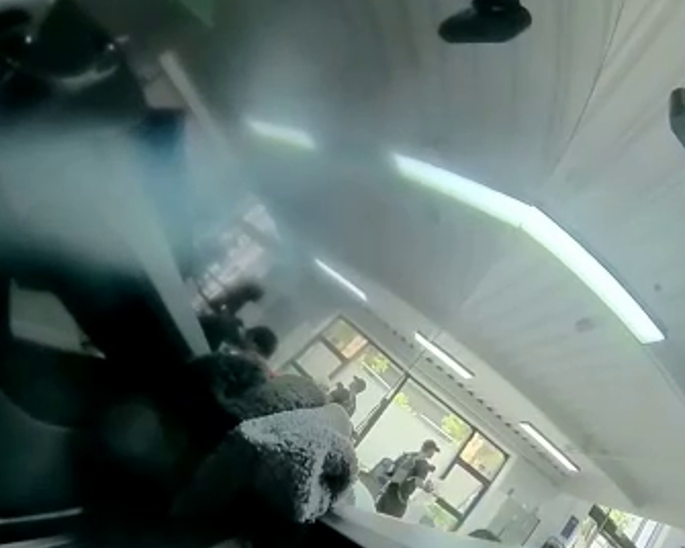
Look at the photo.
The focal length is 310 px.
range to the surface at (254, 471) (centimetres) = 8.5
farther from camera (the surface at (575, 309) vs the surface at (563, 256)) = surface at (575, 309)
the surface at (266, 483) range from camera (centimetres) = 8.4
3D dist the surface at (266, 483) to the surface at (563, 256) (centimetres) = 204.5
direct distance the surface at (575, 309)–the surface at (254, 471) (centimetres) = 309.9
